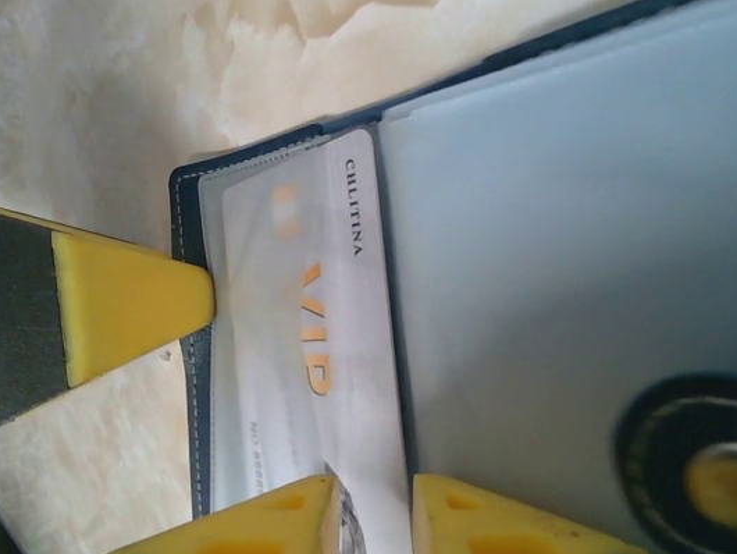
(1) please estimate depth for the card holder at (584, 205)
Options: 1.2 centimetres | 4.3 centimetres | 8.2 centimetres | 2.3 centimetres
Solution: 8.2 centimetres
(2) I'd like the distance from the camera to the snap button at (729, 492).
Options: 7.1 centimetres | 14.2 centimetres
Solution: 7.1 centimetres
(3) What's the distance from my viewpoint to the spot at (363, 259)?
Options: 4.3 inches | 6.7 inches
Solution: 4.3 inches
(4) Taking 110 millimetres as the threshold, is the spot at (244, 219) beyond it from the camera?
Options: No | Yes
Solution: Yes
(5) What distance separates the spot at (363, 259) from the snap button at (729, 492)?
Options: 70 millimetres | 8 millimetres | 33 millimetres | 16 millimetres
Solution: 70 millimetres
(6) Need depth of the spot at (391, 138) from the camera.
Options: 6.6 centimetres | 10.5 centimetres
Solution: 10.5 centimetres
